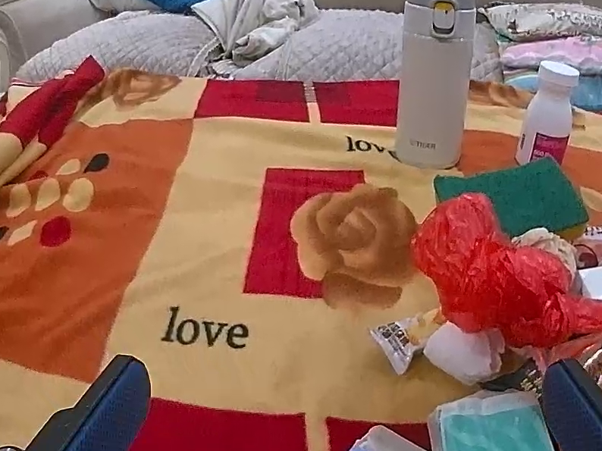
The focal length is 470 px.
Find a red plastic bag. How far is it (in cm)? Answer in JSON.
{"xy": [489, 282], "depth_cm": 19.9}
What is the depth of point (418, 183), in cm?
40.4
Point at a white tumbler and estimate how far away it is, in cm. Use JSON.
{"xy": [438, 15], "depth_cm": 33.5}
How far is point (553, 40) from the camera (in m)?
1.018
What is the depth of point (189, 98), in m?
0.535
